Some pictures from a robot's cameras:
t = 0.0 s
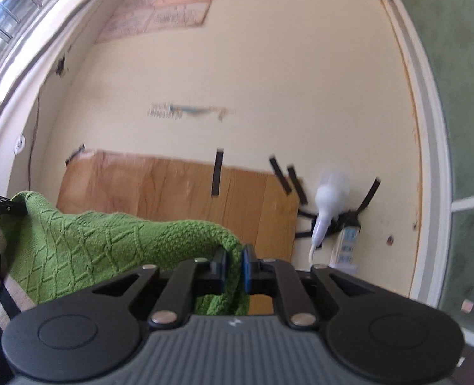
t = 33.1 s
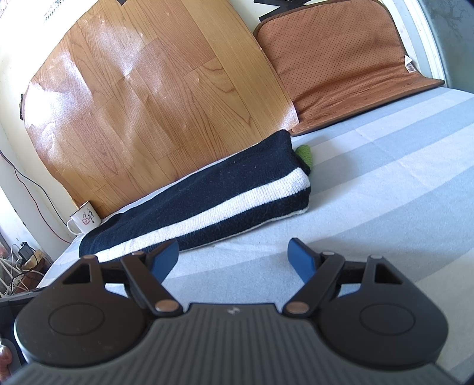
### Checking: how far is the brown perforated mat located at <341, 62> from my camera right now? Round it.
approximately 14 inches

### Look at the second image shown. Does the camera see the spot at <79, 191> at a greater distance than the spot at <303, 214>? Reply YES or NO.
YES

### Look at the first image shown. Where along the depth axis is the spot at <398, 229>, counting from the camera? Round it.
approximately 18 inches

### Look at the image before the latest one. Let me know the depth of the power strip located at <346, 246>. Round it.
approximately 16 inches

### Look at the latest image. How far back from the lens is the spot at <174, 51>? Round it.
approximately 15 inches

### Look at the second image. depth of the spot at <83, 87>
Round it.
approximately 16 inches

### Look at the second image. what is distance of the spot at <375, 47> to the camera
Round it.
approximately 12 inches

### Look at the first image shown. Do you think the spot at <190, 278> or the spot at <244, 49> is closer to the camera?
the spot at <190, 278>

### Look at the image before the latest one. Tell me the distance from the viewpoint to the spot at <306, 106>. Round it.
approximately 22 inches

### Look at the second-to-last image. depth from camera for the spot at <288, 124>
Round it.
approximately 22 inches

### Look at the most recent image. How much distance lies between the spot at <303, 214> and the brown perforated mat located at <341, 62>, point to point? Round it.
approximately 14 inches

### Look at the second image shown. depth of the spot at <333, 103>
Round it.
approximately 15 inches

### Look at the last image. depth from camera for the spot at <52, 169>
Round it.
approximately 21 inches

